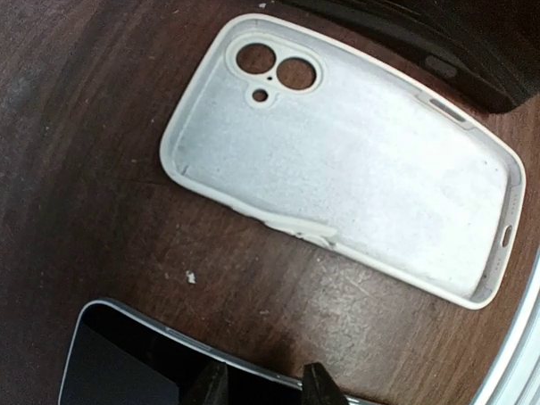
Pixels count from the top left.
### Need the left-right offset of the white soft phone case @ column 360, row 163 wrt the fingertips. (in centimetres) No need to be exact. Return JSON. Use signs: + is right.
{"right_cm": 4}

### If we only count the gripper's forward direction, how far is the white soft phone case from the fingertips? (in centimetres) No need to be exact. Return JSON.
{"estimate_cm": 5}

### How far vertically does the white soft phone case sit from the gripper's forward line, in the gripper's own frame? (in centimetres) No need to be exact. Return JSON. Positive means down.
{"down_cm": -6}

